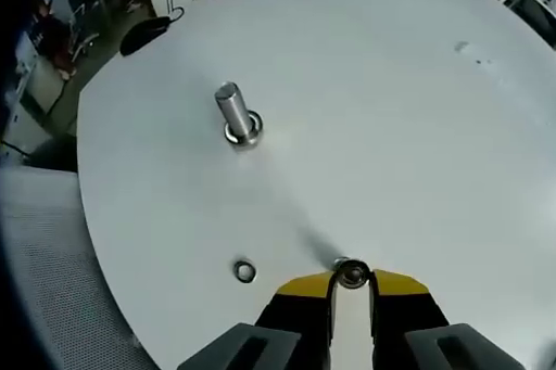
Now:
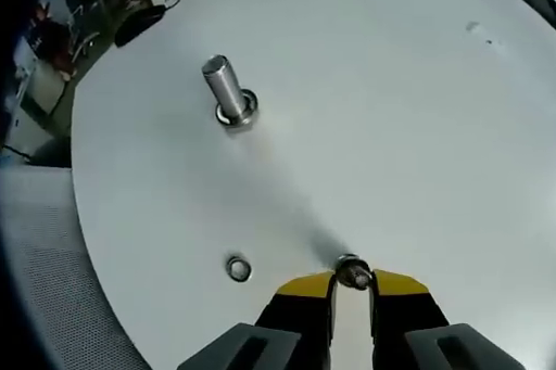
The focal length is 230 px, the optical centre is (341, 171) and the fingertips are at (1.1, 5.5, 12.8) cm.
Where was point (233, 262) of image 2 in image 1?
[240, 265]
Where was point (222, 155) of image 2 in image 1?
[228, 170]
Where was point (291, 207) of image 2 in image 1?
[293, 216]
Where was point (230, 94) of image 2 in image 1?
[239, 117]
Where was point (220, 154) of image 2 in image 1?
[227, 169]
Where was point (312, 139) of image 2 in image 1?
[310, 156]
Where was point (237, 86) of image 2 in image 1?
[244, 108]
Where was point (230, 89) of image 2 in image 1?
[239, 112]
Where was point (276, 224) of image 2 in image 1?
[279, 231]
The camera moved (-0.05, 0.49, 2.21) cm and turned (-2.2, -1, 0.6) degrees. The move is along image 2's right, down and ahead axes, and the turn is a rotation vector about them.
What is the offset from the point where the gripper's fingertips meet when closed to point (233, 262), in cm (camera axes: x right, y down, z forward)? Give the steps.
Same point in image 1: (240, 265)
Lens distortion: significant, but it mostly cancels in the depth
Corrected for the turn = (240, 265) rotated by (2.2, 1, -0.6) degrees = (247, 255)
Shift in x = 247 - 233 = 14 px
Pixels from centre = 247 - 341 = -94 px
Depth = (focal length · move right - pixels from centre · move ahead) / shift = (230 · (-0.05) - (-94) · 2.21) / 14 = (-11.5 - (-207.74)) / 14 = 196.24 / 14 = 14.0 cm
Right of the camera ≈ -7.6 cm
Down from the camera ≈ 6.4 cm
Offset = (right, down, depth) - fingertips = (-7.6, 6.4, 14.0) - (1.1, 5.5, 12.8) = (-8.7, 0.9, 1.2) cm
Between the fingers? no
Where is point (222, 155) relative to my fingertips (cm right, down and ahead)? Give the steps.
Same point in image 1: (228, 170)
Lens distortion: too large to triangulate
Depth by eye ≈ 16.5 cm
Right of the camera ≈ -9.5 cm
Down from the camera ≈ -1.3 cm
Offset = (right, down, depth) - fingertips = (-9.5, -1.3, 16.5) - (1.1, 5.5, 12.8) = (-10.6, -6.8, 3.7) cm
Between the fingers? no
